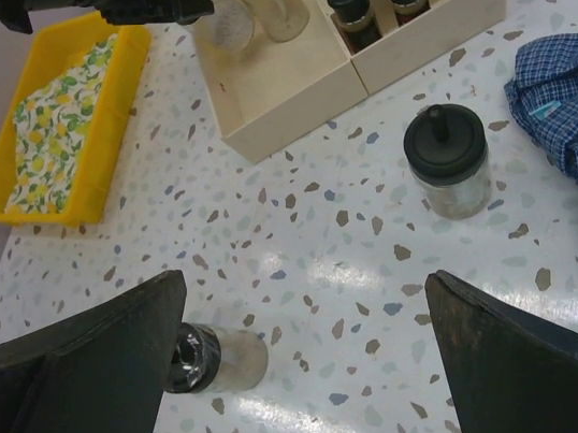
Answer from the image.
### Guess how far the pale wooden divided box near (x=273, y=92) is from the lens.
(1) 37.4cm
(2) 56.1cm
2

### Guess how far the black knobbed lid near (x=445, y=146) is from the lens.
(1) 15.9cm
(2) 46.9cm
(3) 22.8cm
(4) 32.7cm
4

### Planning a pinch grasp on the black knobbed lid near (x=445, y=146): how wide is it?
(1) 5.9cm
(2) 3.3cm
1

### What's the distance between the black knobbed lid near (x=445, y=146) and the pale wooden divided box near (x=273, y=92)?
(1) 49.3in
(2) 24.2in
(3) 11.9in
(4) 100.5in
3

